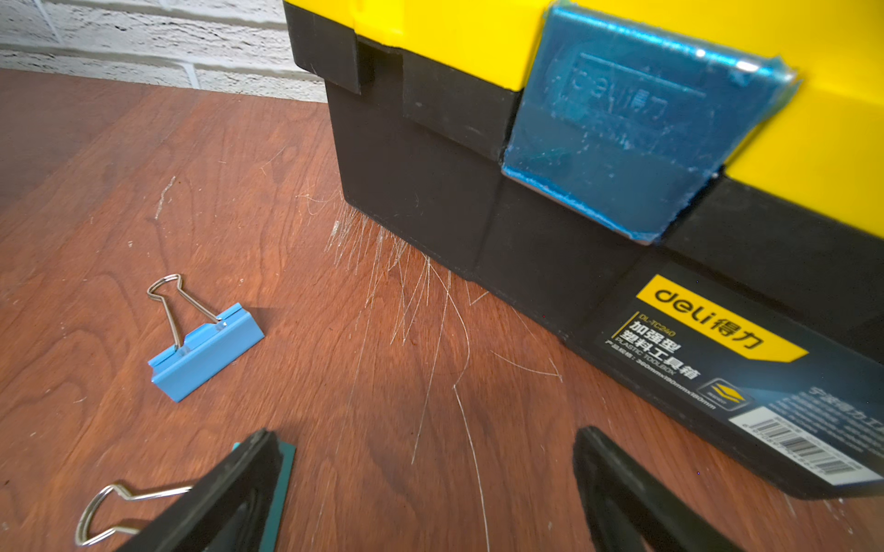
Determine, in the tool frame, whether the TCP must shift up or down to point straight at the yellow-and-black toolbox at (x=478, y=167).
Up.
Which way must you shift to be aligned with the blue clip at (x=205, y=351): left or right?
Left.
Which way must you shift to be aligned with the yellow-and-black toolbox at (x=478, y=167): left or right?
Right.
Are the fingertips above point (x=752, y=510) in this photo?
Yes.
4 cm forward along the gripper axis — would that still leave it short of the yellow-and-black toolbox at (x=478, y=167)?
Yes.
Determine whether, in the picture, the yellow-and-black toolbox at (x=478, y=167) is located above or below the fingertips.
Above.
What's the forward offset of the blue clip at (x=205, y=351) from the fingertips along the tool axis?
Around 6.4 cm.
